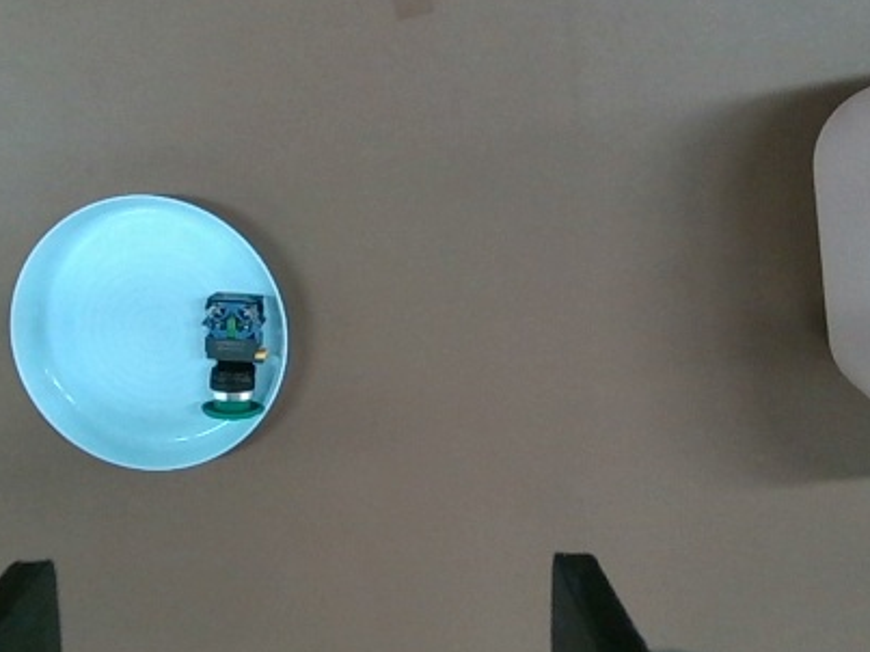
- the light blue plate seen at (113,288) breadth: 18.4 cm.
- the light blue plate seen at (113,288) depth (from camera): 55.6 cm.
